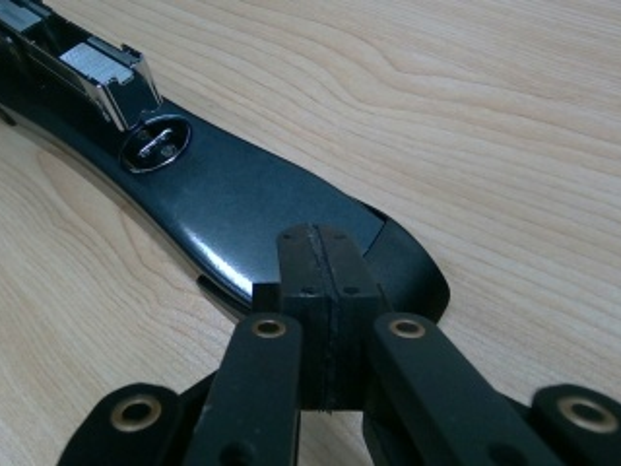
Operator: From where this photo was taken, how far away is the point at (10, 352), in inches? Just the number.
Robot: 4.9
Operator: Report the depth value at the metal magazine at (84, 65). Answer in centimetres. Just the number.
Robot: 13.0
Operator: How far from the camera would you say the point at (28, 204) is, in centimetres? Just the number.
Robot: 15.6
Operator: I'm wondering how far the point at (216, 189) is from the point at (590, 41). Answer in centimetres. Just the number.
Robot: 16.7
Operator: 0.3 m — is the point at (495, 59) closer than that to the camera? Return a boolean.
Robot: true
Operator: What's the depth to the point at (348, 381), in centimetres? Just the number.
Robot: 7.7
